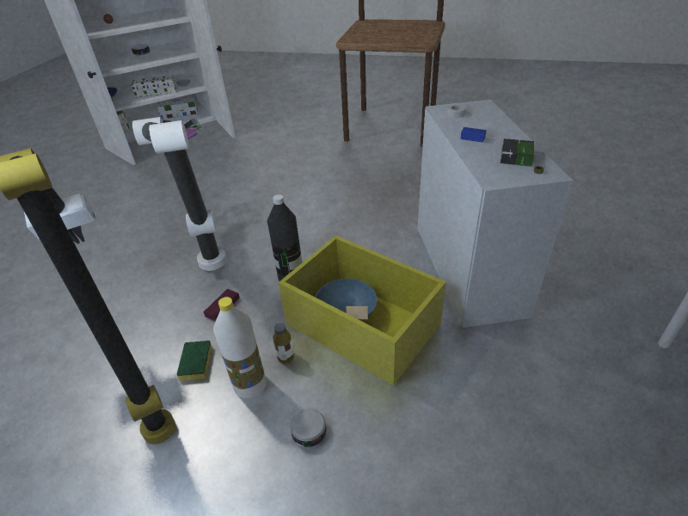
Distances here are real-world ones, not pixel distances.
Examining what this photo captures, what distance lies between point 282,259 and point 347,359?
1.265ft

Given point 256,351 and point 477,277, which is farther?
point 477,277

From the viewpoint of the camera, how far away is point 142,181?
2.117 m

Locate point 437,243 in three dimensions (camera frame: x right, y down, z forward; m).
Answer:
(0.299, -0.046, 1.498)

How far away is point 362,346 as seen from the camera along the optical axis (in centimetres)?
120.8

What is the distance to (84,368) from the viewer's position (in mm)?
1314

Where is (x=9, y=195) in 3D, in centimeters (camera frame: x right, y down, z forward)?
(-53.2, -9.9, 74.3)

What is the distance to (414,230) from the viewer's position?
1.732m

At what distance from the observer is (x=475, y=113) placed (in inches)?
54.74

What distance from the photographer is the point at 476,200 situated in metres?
1.118

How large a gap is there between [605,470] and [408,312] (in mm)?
621

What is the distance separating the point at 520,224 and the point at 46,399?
131.1 cm

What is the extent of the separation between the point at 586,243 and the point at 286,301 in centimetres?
106.3

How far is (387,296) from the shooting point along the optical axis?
4.715 feet

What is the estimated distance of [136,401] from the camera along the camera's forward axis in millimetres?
1041

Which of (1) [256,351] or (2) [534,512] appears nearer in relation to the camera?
(2) [534,512]

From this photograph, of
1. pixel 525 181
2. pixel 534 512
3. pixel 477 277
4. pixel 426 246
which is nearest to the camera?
pixel 534 512

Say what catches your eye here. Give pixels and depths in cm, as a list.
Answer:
- bottle (284, 237): 141.3 cm
- block (214, 306): 144.3 cm
